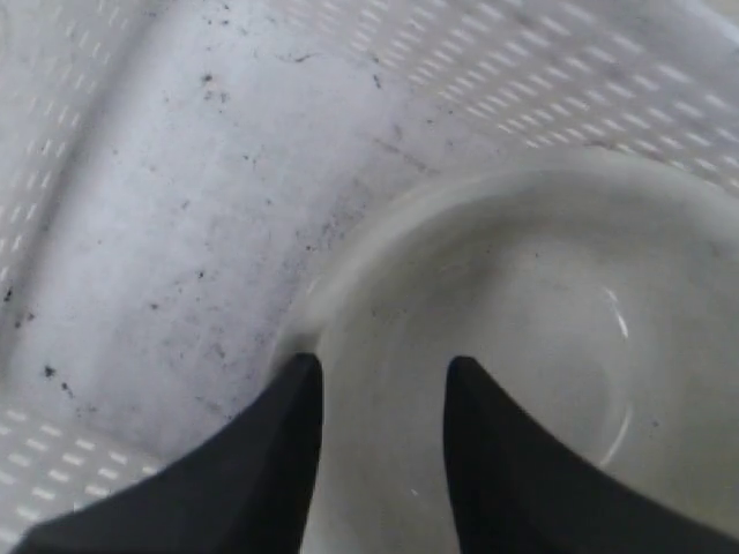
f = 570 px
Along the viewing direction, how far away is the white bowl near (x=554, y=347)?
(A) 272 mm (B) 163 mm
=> (B) 163 mm
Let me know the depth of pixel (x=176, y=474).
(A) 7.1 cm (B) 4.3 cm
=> (A) 7.1 cm
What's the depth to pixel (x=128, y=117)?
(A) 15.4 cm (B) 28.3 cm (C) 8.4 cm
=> (A) 15.4 cm
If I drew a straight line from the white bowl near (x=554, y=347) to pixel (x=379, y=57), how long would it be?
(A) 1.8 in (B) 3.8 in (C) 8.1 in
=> (B) 3.8 in
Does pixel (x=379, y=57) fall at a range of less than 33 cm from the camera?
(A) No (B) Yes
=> (B) Yes
